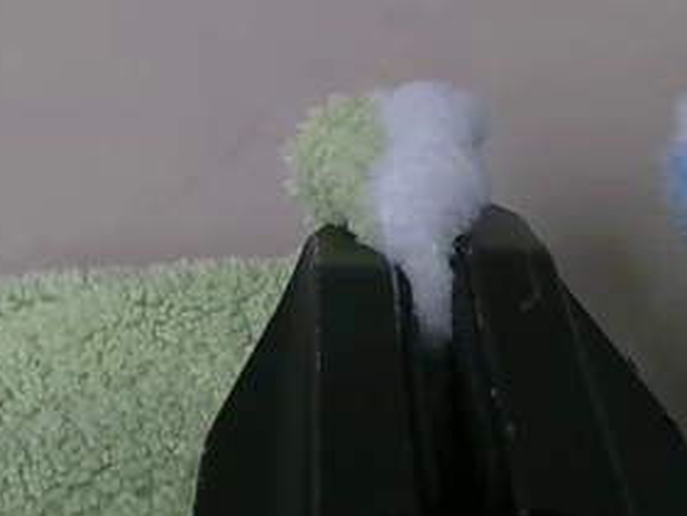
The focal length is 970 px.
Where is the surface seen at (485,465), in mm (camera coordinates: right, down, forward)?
(9, 13, 64)

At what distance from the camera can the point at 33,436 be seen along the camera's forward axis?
0.327ft

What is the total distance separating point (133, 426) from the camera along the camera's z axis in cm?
10.0

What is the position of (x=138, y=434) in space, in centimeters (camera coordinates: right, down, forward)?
(-2.1, 1.8, 10.0)

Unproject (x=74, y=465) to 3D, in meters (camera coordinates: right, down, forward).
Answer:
(-0.027, 0.021, 0.098)

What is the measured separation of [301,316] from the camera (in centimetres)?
7.4

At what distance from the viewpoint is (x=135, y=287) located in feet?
0.352

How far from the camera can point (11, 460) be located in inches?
3.89

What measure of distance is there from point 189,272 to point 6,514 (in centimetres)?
3.1

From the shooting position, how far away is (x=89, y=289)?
107 millimetres

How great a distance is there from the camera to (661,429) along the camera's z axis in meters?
0.067

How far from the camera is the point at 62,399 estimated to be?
10.1cm

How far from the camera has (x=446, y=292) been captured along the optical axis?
0.253 ft

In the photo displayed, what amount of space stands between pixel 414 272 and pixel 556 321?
0.48 inches
